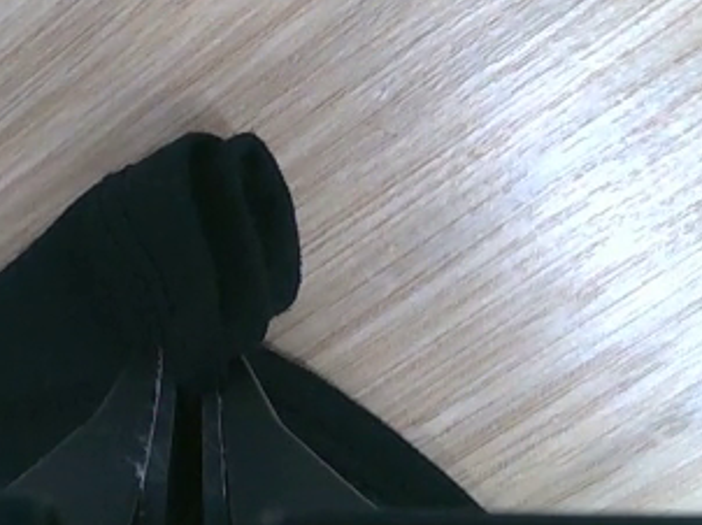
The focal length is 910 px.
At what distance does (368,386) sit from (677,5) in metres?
0.081

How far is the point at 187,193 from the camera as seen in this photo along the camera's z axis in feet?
0.488

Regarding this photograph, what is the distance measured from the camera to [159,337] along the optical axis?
0.501 feet

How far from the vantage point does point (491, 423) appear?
0.546 ft

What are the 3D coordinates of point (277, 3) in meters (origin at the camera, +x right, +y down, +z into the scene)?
(-0.012, -0.043, 0.152)

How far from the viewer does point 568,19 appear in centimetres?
15.5

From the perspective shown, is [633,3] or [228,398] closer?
[228,398]

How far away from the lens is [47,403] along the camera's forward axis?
0.158 metres

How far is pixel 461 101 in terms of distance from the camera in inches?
6.15

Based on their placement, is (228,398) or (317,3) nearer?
(228,398)

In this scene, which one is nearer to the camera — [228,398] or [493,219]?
[228,398]

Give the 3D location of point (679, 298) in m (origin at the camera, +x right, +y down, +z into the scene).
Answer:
(0.055, 0.006, 0.164)

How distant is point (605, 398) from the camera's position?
0.167 metres

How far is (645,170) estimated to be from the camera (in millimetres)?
160

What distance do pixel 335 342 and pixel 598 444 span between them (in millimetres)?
50

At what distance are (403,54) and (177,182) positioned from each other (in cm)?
4.3

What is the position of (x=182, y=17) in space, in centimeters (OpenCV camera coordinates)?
(-2.8, -4.1, 15.1)

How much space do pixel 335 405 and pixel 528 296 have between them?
0.038 meters

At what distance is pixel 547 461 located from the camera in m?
0.168

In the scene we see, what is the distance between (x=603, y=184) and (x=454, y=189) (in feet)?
0.080

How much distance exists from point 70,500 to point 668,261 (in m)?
0.116
